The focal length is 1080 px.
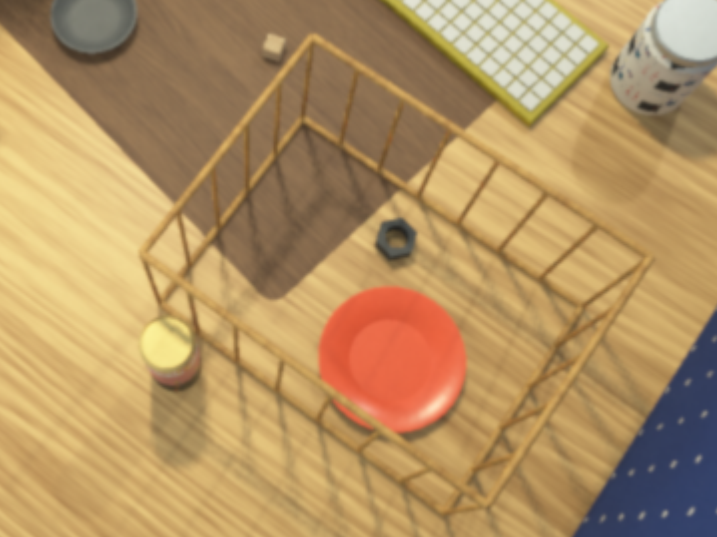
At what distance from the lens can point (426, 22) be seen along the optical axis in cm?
120.2

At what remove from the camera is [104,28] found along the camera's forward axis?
3.856 feet

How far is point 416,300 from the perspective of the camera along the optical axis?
1.122 metres

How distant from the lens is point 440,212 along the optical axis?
1.155 meters

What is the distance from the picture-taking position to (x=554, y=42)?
1.206 metres

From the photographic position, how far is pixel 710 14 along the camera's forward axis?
110.0 centimetres

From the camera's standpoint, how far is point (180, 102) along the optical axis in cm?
116.6

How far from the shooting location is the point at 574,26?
1.213 m

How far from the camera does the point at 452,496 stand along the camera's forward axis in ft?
3.557
